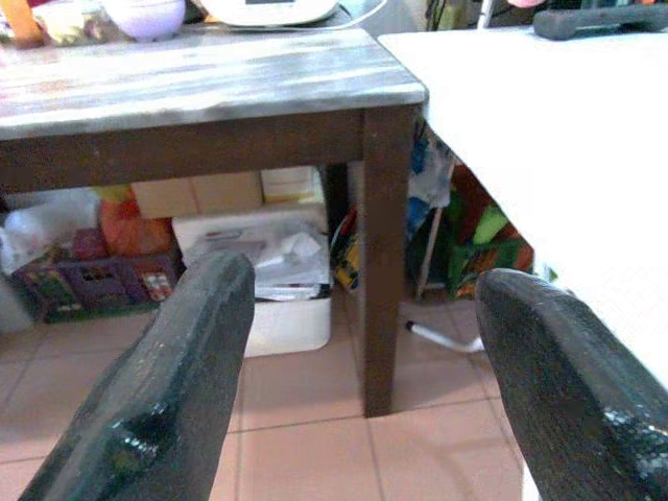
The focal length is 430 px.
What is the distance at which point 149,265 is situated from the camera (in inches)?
43.58

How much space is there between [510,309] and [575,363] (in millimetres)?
22

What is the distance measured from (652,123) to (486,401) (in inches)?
28.56

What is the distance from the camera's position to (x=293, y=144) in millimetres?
511

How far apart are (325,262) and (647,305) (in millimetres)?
756

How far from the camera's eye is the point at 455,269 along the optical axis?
1.047m

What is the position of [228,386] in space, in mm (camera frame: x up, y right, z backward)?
(-27, -22, -84)

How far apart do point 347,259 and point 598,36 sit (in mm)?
678

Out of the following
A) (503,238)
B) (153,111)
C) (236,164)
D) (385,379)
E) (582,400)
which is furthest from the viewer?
(503,238)

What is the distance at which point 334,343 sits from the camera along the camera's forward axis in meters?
1.054

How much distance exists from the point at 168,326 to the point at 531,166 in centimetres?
28.8

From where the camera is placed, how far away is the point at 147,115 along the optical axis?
43.8 cm

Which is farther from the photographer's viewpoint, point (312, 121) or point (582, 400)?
point (312, 121)

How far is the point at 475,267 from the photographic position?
40.92 inches

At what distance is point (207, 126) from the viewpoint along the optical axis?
0.479 meters

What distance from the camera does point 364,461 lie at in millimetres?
839

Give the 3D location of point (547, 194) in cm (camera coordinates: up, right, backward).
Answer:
(3.6, 13.6, -27.6)

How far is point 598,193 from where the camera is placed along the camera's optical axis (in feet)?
0.853

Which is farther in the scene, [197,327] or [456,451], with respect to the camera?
[456,451]

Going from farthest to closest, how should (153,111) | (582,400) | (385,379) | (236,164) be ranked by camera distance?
(385,379) → (236,164) → (153,111) → (582,400)

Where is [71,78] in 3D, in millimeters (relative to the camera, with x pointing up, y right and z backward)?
(226, -355, -557)

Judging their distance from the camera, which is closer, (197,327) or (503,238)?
(197,327)
